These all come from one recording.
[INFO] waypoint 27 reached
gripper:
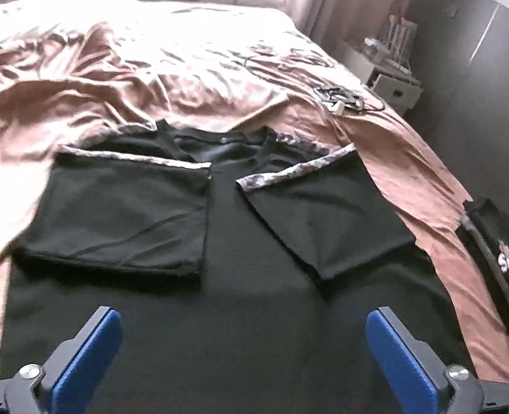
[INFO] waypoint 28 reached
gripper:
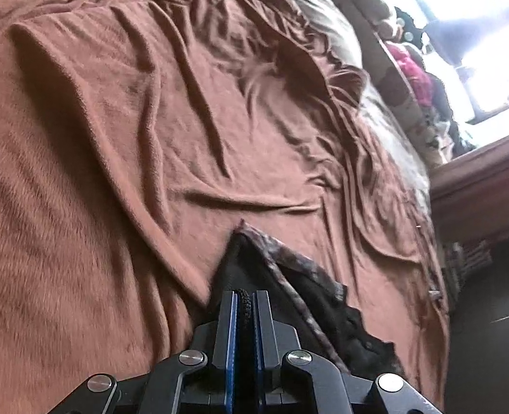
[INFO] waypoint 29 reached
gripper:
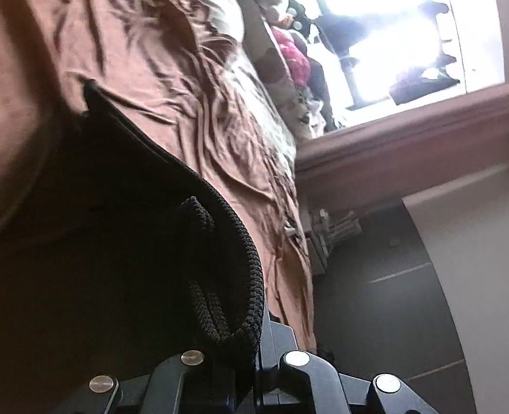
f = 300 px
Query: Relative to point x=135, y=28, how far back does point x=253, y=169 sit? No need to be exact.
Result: 34 cm
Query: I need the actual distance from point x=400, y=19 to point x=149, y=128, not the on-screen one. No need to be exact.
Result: 203 cm
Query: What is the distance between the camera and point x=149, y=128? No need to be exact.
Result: 41 cm
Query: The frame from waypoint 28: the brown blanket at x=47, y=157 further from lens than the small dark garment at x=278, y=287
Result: no
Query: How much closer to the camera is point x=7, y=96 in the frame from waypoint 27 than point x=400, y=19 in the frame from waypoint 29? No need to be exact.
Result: 120 cm
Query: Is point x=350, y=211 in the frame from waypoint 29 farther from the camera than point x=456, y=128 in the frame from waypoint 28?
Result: yes
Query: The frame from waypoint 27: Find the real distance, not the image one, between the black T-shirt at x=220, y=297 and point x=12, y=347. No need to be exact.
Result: 22 cm
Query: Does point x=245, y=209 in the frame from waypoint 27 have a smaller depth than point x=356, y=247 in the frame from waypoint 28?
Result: yes
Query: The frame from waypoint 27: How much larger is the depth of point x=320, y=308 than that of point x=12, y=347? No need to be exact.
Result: 12 cm
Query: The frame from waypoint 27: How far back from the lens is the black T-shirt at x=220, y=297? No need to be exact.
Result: 29 cm
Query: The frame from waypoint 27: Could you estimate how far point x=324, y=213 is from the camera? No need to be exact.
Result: 41 cm
